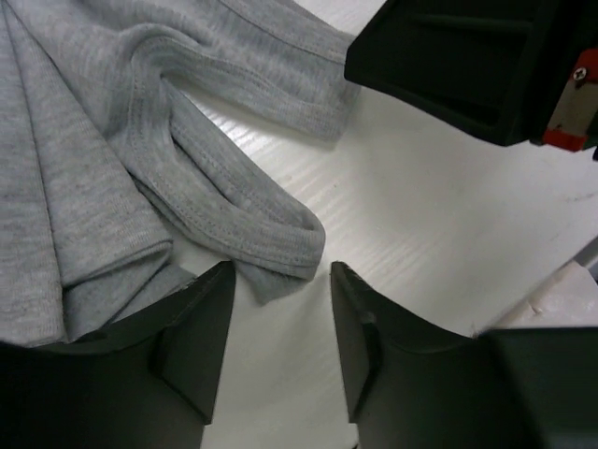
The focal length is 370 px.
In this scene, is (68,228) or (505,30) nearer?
(505,30)

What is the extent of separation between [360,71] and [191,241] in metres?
0.09

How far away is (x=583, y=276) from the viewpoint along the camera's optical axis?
18.6 centimetres

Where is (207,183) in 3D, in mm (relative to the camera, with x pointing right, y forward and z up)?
(-35, 151, 19)

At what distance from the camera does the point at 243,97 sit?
0.507 ft

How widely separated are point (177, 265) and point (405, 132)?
11.9 cm

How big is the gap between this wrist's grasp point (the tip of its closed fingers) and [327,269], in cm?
2.5

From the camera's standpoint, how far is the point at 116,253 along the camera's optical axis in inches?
5.08

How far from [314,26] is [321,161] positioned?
0.198 feet

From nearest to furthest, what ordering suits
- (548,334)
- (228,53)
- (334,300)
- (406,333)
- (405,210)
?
(548,334) → (406,333) → (334,300) → (228,53) → (405,210)

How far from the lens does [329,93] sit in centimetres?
16.3

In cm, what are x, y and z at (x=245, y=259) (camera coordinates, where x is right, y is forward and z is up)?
(-1.9, 14.7, -1.2)

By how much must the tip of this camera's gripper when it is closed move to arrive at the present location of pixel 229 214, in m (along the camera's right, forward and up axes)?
(-0.020, -0.006, 0.022)

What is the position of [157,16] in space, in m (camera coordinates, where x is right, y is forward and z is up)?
(-0.051, 0.137, 0.081)

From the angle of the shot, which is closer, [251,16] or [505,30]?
[505,30]

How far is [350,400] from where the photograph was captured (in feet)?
0.32

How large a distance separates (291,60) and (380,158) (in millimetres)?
60

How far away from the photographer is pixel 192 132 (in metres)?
0.15

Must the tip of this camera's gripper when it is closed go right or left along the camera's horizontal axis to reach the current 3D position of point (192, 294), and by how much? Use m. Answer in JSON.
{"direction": "left", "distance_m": 0.024}

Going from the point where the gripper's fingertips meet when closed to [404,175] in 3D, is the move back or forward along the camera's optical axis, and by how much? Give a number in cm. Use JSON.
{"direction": "forward", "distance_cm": 2.0}

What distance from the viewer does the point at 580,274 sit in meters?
0.18

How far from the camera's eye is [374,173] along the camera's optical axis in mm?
167

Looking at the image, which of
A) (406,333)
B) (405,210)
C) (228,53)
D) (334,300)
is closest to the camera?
(406,333)

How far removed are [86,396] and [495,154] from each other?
0.628 feet

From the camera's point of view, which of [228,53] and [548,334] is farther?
[228,53]

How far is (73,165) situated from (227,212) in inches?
2.29

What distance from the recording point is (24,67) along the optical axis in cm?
13.1
